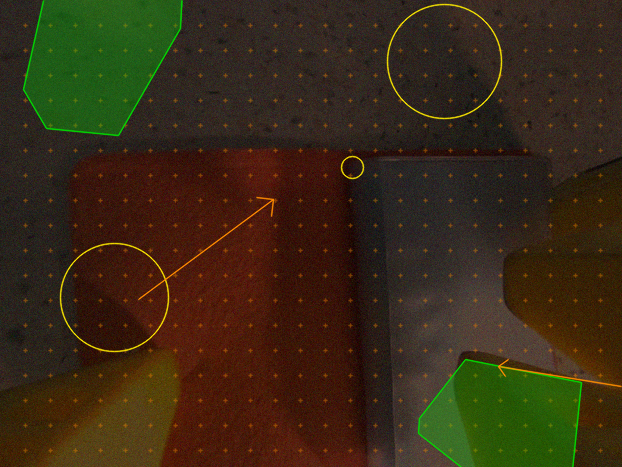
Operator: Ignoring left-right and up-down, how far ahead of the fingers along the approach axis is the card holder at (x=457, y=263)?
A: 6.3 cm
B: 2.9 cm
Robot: B
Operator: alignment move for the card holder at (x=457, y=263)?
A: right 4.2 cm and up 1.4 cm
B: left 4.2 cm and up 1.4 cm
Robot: A
